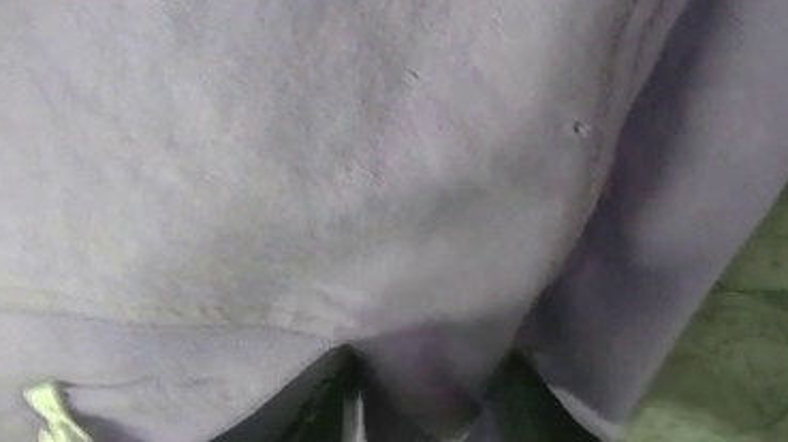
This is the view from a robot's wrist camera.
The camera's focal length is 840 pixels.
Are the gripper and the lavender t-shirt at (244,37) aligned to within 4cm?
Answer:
no
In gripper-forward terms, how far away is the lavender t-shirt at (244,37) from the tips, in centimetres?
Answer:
around 0.7cm
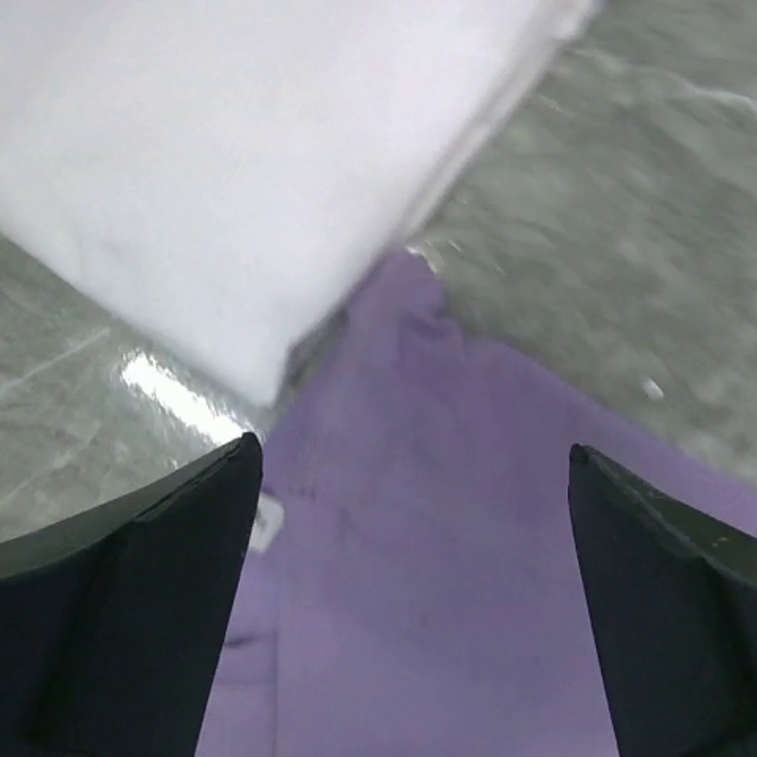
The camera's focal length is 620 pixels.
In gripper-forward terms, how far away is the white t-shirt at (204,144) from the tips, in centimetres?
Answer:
around 11.3cm
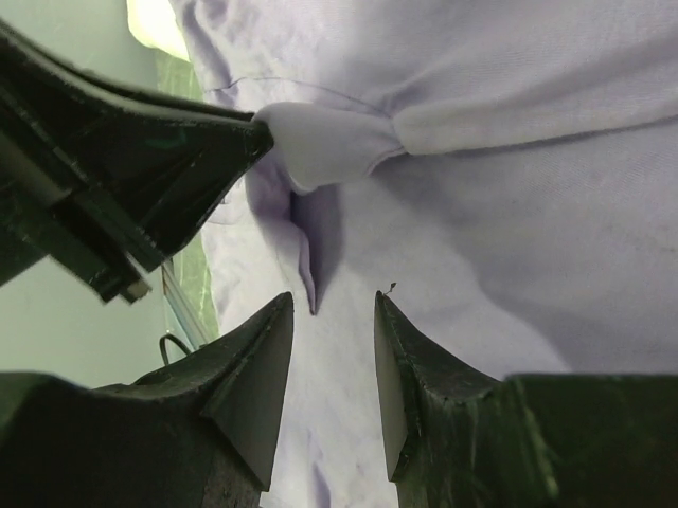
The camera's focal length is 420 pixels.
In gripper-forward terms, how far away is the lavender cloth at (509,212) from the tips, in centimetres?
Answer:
around 2.1cm
